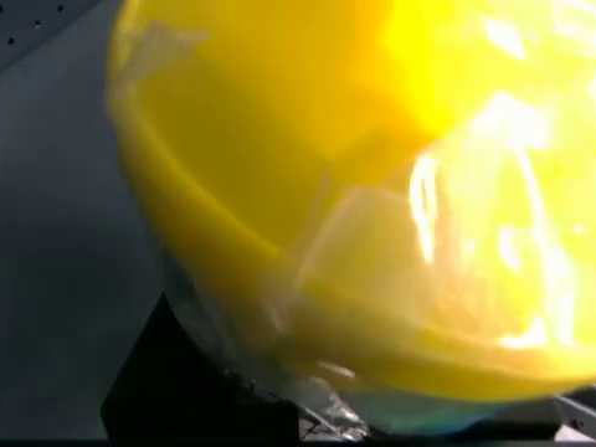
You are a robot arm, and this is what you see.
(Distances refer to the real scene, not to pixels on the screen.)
How far off is the point at (x=40, y=129) from the point at (x=10, y=127)? ~18 millimeters
depth of the point at (x=124, y=317) ~220 millimeters
The point at (x=78, y=26) and the point at (x=45, y=313): which of them is farther from the lens? the point at (x=78, y=26)
So how far away from us is the point at (x=10, y=127) in this picture? ~260 millimeters
Hey, which is nearer the camera, the point at (x=98, y=309) or the point at (x=40, y=129)? the point at (x=98, y=309)
Quick one: depth of the point at (x=66, y=217)? ~239 millimeters
What's the as-the-crow-flies distance from the point at (x=45, y=313) to the point at (x=78, y=26)? ~242 millimeters
